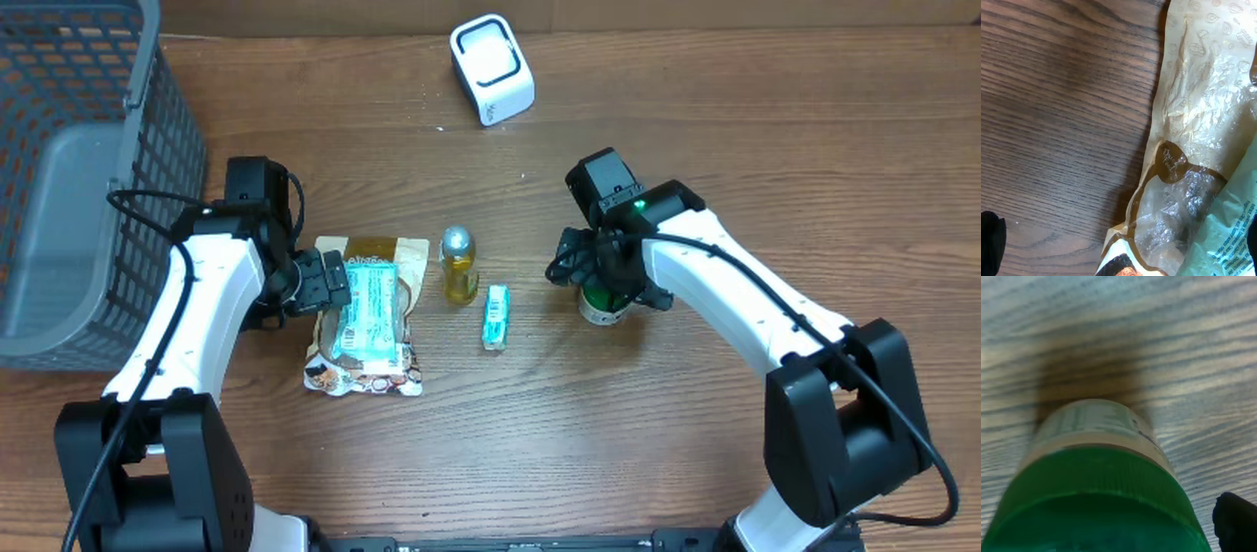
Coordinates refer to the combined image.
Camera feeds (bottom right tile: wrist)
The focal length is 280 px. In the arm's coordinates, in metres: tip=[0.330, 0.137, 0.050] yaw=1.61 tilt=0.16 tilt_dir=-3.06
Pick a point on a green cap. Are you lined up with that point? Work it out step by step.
Green cap: at (1097, 500)
Where the gripper would land: (1082, 438)
Gap right in the picture ~ 0.005 m
Gap up in the picture ~ 0.019 m, after correcting for the viewing angle (in raw pixels, the point is below the landing spot)
Picture right, in the arm's axes = (cos(yaw), sin(yaw)) = (cos(1.61), sin(1.61)) = (-0.039, 0.999)
Picture up, in the arm's axes = (-sin(yaw), cos(yaw)) = (-0.999, -0.039)
Move = gap right * picture right + gap up * picture up = 0.005 * (-0.039, 0.999) + 0.019 * (-0.999, -0.039) = (-0.019, 0.004) m
New position = tip + move = (0.330, 0.137) + (-0.019, 0.004) = (0.311, 0.141) m
Distance to move = sqrt((-0.019)**2 + 0.004**2) = 0.019 m
Lined up (within 0.02 m)? 0.019 < 0.02, so yes
